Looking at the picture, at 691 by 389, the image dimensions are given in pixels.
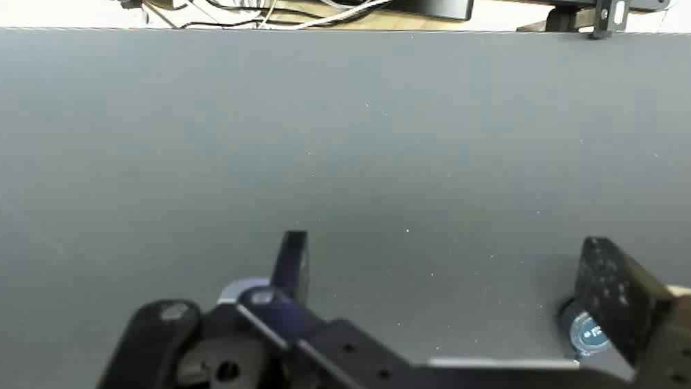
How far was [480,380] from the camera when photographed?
0.303 feet

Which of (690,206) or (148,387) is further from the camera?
(690,206)

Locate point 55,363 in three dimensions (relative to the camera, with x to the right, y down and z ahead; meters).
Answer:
(-0.337, 0.197, 0.591)

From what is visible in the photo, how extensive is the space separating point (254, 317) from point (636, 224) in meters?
0.566

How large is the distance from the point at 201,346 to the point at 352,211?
0.444m

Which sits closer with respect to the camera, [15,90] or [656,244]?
[15,90]

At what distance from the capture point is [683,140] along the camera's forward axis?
535 millimetres

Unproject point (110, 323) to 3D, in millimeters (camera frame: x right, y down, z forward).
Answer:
(-268, 147, 578)

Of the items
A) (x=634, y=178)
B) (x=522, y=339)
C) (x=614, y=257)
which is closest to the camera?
(x=614, y=257)

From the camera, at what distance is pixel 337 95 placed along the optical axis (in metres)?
0.516

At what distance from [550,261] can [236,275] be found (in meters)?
0.355

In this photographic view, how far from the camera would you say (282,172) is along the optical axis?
1.760ft

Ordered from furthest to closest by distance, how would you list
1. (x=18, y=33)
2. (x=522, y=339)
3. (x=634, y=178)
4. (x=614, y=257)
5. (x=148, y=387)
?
(x=522, y=339) → (x=634, y=178) → (x=18, y=33) → (x=614, y=257) → (x=148, y=387)

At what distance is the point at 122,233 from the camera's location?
55.0 cm

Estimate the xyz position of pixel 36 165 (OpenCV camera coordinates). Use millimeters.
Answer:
(-322, -30, 529)

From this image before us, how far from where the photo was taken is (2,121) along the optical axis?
516 millimetres

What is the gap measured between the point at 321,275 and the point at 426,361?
167 millimetres

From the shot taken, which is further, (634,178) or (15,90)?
(634,178)

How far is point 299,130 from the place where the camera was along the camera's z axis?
52.5 centimetres

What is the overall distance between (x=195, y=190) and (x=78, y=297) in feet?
0.612

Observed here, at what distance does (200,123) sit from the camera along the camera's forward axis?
52.1cm

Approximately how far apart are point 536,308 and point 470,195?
161 millimetres

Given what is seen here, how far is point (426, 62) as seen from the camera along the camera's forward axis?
0.510m
